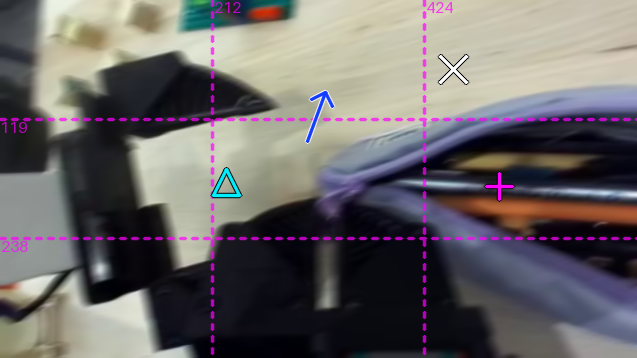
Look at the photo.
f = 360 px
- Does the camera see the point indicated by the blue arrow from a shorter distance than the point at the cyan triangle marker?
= yes
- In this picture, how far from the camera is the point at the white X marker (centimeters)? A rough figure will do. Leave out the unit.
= 26
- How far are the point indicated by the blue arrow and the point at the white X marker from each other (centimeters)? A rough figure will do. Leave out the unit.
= 11
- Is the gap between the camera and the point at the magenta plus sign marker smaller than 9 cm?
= no
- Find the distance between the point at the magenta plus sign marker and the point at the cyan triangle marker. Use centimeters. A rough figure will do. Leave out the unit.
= 26
